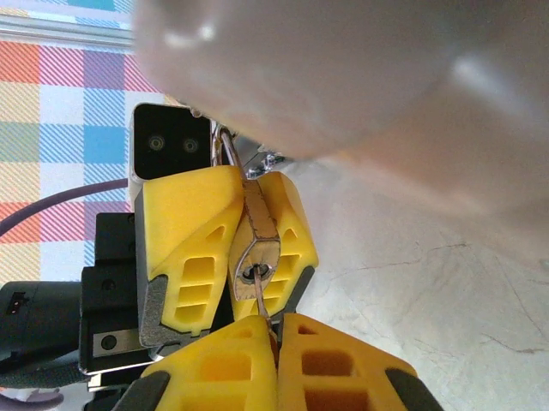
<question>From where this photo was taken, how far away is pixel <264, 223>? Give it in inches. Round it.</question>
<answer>4in</answer>
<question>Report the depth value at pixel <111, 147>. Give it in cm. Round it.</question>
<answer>77cm</answer>
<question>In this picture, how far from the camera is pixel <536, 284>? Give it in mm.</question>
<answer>142mm</answer>
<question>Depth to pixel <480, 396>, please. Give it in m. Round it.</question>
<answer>0.17m</answer>
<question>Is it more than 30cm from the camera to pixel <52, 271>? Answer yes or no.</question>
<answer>yes</answer>
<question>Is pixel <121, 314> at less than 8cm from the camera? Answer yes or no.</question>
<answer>no</answer>
